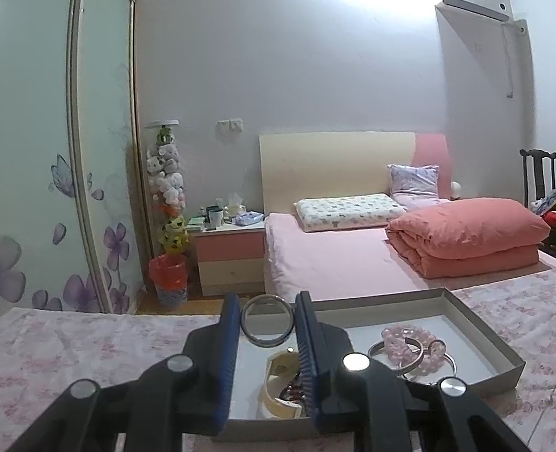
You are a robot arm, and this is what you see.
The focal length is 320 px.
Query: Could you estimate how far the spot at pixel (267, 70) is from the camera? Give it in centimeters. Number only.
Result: 210.1
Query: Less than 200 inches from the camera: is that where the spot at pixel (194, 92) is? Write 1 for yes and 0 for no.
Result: 1
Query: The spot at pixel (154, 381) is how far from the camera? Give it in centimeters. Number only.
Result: 6.9
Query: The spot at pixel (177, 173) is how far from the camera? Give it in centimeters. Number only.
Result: 207.2
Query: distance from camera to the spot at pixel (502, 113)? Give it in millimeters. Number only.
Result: 2286
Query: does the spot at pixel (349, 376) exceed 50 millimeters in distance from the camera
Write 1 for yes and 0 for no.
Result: 1
